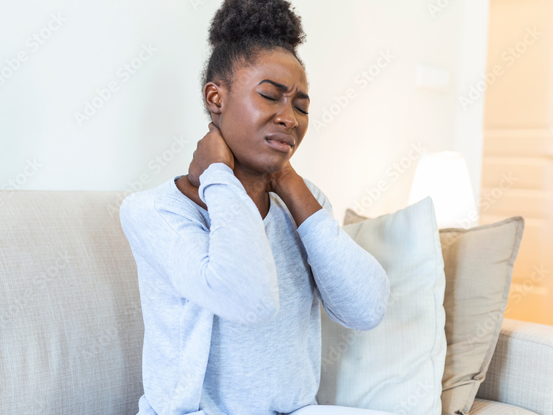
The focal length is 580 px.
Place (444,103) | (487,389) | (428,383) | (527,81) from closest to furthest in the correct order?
(428,383), (487,389), (444,103), (527,81)

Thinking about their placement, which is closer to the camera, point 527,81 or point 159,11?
point 159,11

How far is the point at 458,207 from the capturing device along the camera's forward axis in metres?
1.90

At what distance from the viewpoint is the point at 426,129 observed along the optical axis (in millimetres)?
2318

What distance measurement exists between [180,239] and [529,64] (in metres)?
2.93

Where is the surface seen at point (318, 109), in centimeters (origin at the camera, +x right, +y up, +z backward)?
(14, 32, -187)

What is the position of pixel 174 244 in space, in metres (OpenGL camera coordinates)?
(-0.14, -0.05, -0.81)

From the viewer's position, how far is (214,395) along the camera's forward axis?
0.88 m

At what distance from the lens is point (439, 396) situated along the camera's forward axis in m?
1.10

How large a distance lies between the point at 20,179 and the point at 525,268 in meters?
2.79

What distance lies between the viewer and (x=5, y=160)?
121 centimetres

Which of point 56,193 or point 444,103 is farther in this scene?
point 444,103

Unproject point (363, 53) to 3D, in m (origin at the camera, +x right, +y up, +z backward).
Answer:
(0.30, 0.54, -2.00)

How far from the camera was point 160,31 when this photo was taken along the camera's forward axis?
1.43 m

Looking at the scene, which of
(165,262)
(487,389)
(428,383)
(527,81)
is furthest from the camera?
(527,81)

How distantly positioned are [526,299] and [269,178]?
2745 mm

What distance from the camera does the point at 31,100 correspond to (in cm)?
123

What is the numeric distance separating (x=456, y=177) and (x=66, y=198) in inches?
50.2

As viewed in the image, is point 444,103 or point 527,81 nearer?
point 444,103

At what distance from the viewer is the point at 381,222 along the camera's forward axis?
1245 mm

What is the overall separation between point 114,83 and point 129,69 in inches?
2.1

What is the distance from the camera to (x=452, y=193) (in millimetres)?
1899

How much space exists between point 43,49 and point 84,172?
27cm
